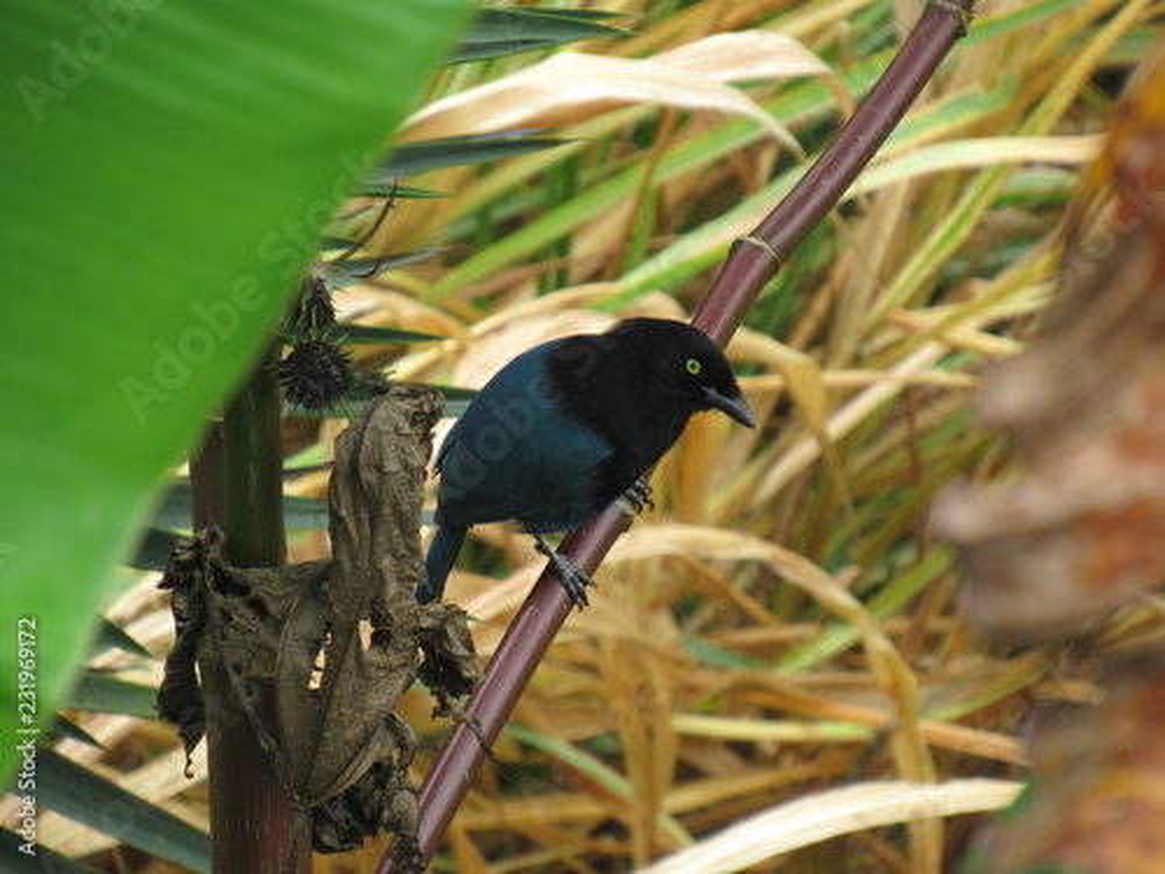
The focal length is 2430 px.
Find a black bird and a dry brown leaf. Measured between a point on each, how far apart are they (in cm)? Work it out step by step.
Black bird: pixel (574, 434), depth ~ 162.0 cm
Dry brown leaf: pixel (618, 89), depth ~ 146.8 cm
Offset across the image ~ 21.0 cm
Depth offset = 162.0 - 146.8 = 15.2 cm
Total distance = sqrt(offset across the image**2 + depth offset**2) = sqrt(21.0**2 + 15.2**2) = 25.9 cm
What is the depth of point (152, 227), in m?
0.83
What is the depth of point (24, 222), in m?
0.83
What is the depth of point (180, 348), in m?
0.82
